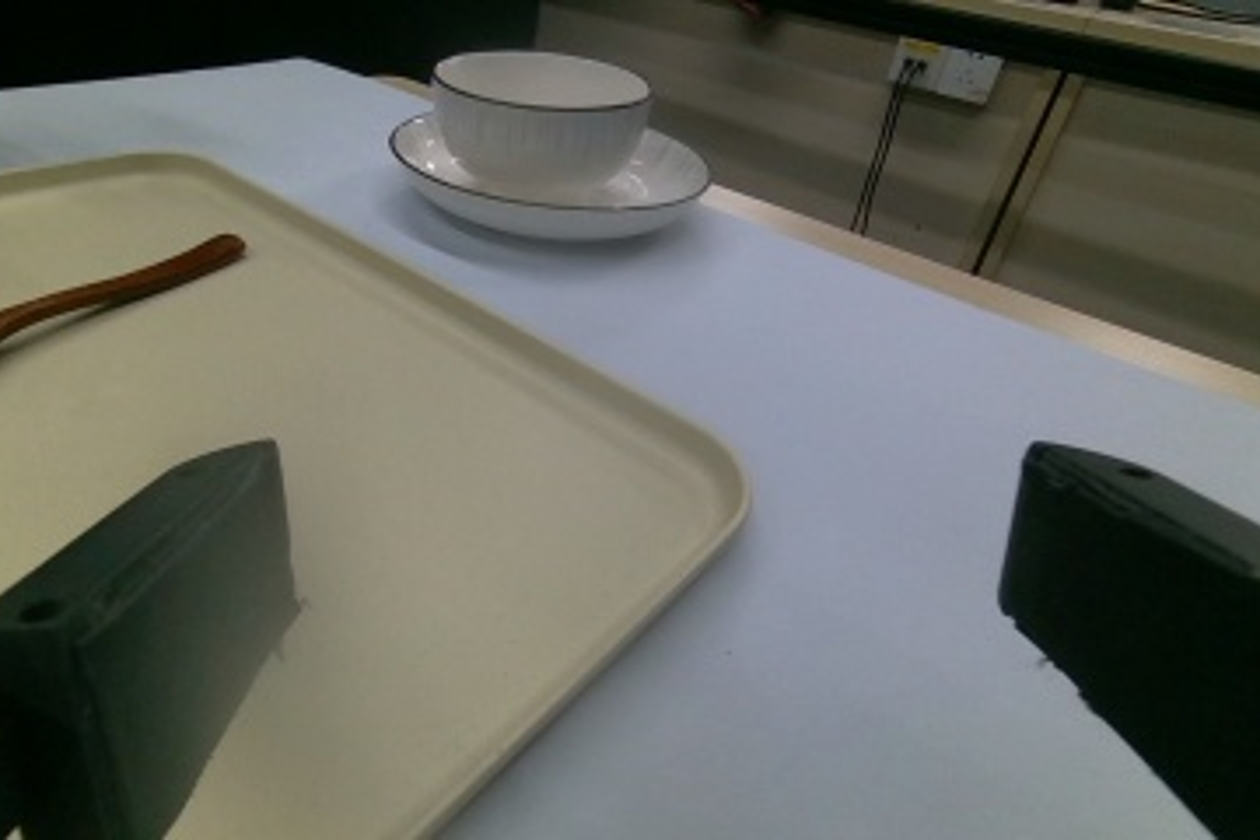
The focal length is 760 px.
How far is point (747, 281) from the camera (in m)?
0.387
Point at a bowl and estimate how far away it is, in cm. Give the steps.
Location: (537, 113)
Edges: (439, 119), (645, 119)
Size in pixels = 645 - 439 = 206 px
True size ≈ 10.2 cm
Distance = focal length * true size / size in pixels = 760 * 10.2 / 206 = 37.6 cm
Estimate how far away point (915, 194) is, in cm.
141.2
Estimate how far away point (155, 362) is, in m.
0.273
